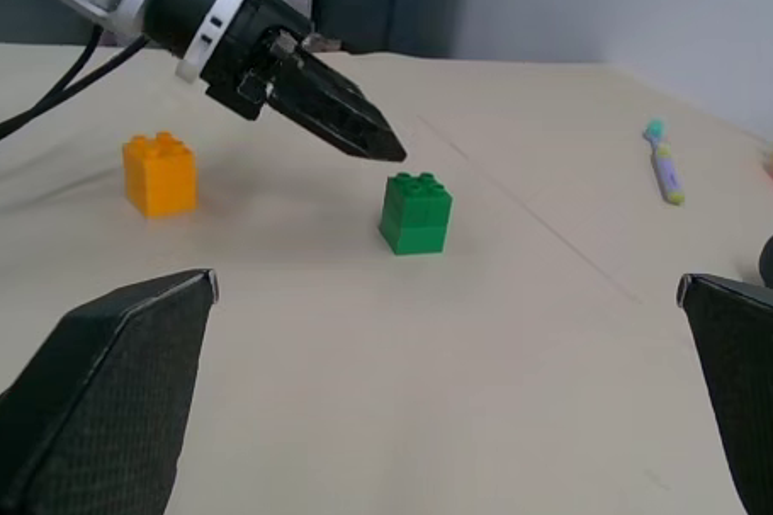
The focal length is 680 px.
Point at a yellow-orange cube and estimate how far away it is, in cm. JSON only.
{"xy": [162, 174], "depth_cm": 36.8}
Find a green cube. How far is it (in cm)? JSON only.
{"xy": [418, 203], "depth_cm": 37.9}
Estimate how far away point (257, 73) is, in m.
0.329
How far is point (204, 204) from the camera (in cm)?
39.7
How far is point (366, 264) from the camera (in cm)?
37.0
